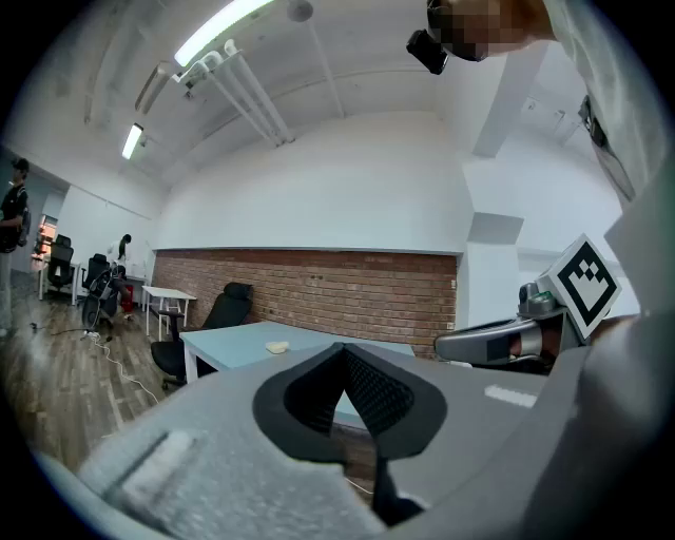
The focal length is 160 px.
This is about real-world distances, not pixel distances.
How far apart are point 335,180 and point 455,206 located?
3.216 ft

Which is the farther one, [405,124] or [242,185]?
[242,185]

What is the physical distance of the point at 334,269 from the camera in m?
1.285

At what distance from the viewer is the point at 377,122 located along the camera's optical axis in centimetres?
131.5

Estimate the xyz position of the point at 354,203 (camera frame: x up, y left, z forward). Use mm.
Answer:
(506, -112, 1192)

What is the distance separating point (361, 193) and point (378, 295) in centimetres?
81.2

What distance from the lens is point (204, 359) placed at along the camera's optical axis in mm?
517

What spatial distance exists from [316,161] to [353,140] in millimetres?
428

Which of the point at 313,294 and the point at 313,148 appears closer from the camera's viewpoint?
the point at 313,294

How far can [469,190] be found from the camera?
783 millimetres

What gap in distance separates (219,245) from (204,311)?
901mm

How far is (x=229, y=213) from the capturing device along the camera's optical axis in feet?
5.220

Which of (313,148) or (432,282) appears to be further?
(313,148)

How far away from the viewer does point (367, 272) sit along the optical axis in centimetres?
121.3

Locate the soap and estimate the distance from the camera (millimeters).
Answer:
[277,346], 710 millimeters

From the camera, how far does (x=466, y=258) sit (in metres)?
0.892

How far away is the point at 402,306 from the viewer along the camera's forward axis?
110.2 cm

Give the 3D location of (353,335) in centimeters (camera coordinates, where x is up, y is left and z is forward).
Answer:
(-52.1, -10.0, 114.8)
